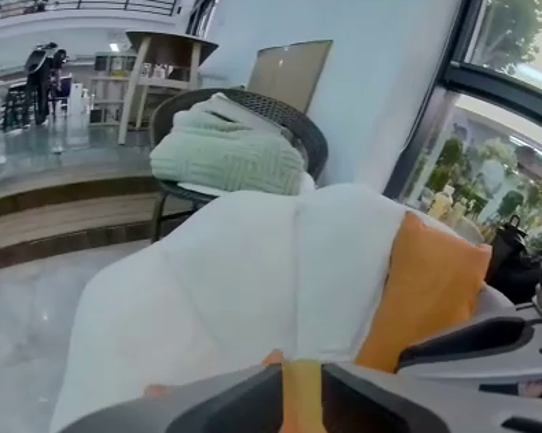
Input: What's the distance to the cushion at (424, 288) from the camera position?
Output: roughly 0.245m
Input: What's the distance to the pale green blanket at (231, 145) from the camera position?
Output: roughly 0.485m
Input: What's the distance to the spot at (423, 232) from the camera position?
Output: roughly 0.277m
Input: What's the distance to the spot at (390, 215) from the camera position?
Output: roughly 0.403m
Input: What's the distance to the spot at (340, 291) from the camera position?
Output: roughly 0.371m
